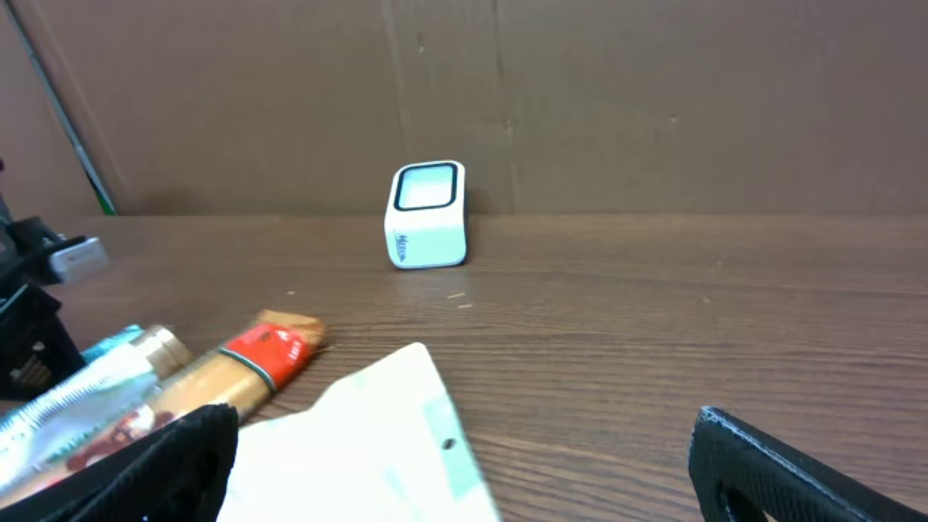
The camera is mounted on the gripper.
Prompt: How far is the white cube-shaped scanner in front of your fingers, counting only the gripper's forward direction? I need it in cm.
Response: 41.6 centimetres

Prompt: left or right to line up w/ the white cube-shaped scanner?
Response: Left

